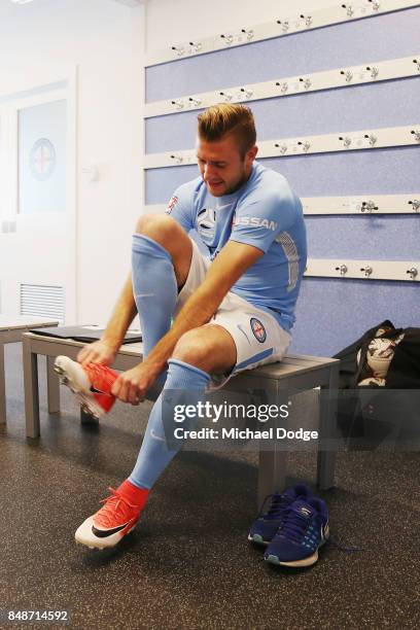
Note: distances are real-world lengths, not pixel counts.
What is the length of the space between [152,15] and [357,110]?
151 cm

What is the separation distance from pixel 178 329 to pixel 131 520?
0.45 m

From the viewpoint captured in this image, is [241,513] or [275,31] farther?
[275,31]

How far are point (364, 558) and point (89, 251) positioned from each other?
3072 millimetres

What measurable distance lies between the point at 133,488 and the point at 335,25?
233 centimetres

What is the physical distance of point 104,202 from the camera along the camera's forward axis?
12.7 ft

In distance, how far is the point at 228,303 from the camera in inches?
60.4

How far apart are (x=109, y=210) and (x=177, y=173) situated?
652mm

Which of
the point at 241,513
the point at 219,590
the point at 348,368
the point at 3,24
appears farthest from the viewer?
the point at 3,24

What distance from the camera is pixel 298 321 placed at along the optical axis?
9.73 feet

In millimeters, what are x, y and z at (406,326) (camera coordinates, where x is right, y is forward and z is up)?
(863, 2625, -52)

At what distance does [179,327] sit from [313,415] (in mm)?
1178

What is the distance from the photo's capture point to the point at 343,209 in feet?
9.07

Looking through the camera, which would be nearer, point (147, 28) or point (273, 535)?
point (273, 535)

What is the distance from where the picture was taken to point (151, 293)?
1.44m

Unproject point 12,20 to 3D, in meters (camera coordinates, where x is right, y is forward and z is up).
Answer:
(-1.40, 4.24, 2.10)

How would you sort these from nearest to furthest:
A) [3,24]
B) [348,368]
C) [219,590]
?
[219,590], [348,368], [3,24]

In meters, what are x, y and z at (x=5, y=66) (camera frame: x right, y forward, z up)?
(-1.55, 4.52, 1.88)

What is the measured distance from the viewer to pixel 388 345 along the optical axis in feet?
7.38

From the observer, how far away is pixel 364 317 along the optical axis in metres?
2.74

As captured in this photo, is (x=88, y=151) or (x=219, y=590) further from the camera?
(x=88, y=151)

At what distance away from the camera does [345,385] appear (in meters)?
2.29

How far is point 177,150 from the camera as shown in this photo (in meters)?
3.39
